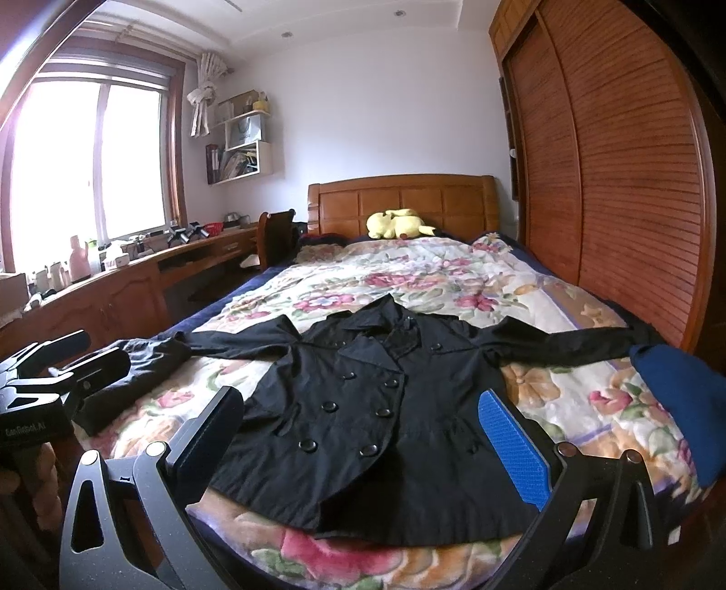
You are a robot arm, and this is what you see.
> For the wooden headboard near x=462, y=205 to reach the black garment near x=361, y=437, which depth direction relative to the camera is needed: farther or closer?
Options: closer | farther
closer
> When the yellow toy is moved over to the black garment near x=361, y=437, does it end up farther from the camera or closer to it?
Options: closer | farther
closer
> With the yellow toy as the fixed target, is the black garment near x=361, y=437 moved down or up in the image?
Options: down | up
up
> With the wooden headboard near x=462, y=205 as the fixed target, is the black garment near x=361, y=437 moved down or up in the image?
Options: up | down
up
